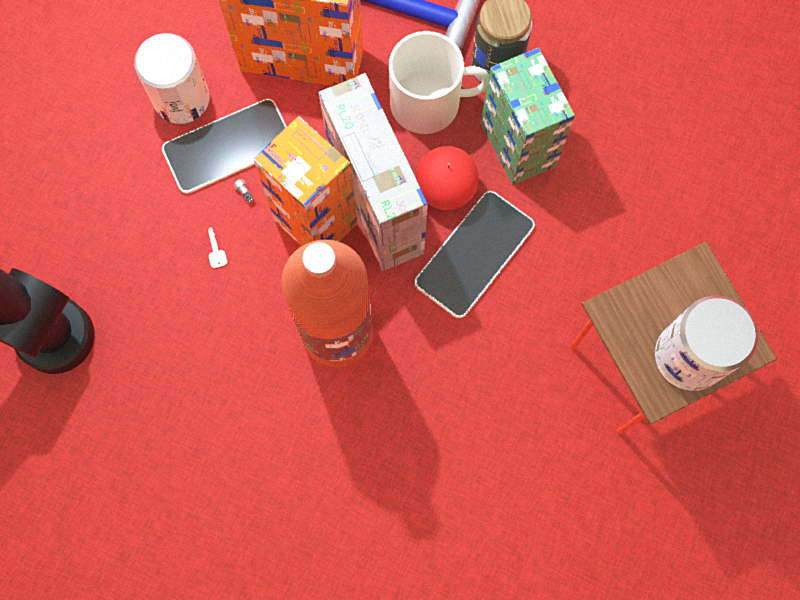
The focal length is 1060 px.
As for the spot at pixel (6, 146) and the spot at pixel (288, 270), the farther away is the spot at pixel (6, 146).
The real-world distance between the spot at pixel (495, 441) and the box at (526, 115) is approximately 0.4 m.
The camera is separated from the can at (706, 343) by 1.0 m.
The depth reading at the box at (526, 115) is 1.2 m.
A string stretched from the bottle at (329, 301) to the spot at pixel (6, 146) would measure 0.6 m.
